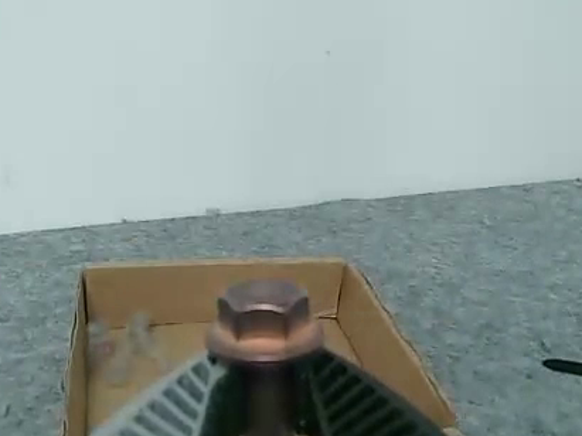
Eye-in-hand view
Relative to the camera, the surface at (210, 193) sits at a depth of 21.6 in.
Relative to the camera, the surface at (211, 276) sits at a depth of 15.2 in.
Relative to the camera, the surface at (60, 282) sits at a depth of 16.2 in.
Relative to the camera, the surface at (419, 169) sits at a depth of 25.0 in.
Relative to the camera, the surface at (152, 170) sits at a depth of 20.5 in.
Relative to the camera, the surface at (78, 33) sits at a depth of 17.8 in.
